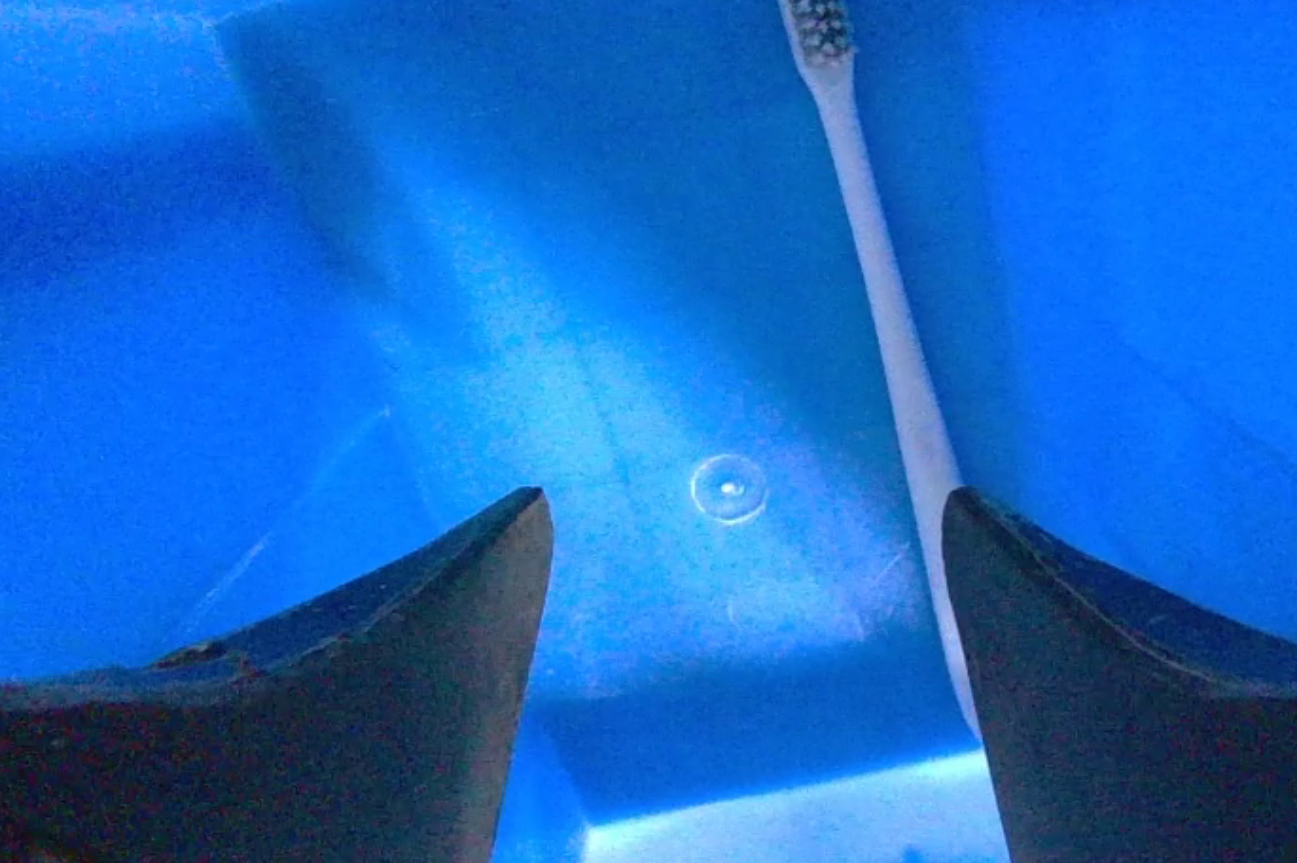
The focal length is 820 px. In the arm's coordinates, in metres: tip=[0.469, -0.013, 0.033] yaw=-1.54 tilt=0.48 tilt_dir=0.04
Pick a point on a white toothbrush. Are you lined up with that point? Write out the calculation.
White toothbrush: at (892, 318)
Spot straight below the gripper: (745, 443)
Gap right in the image ≈ 0.030 m
Gap up in the image ≈ 0.028 m
Image right, in the arm's axes = (cos(yaw), sin(yaw)) = (cos(-1.54), sin(-1.54)) = (0.031, -1.000)
Image up, in the arm's axes = (-sin(yaw), cos(yaw)) = (1.000, 0.031)
Move = gap right × image right + gap up × image up = 0.030 × (0.031, -1.000) + 0.028 × (1.000, 0.031) = (0.029, -0.029) m
Target = tip + move = (0.469, -0.013) + (0.029, -0.029) = (0.498, -0.042) m
Distance to move = √(0.029² + (-0.029)²) = 0.041 m
Lined up (within 0.02 m)? 0.041 ≥ 0.02, so no
